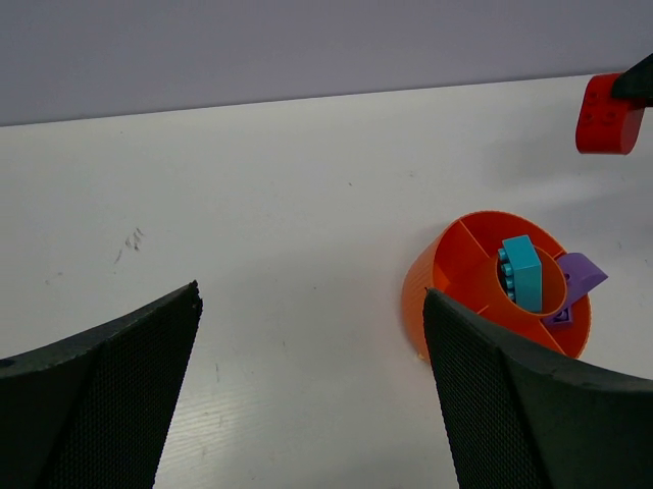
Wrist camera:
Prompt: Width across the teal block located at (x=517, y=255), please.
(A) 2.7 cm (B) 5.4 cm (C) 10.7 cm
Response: (A)

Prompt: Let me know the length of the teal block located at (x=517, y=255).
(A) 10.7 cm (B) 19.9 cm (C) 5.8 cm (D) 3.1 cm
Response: (C)

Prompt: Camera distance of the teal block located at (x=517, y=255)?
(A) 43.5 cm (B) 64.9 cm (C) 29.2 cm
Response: (C)

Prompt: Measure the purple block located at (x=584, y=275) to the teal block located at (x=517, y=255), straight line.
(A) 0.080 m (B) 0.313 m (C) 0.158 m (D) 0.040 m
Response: (A)

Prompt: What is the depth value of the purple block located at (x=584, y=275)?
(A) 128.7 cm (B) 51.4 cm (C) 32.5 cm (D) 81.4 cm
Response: (C)

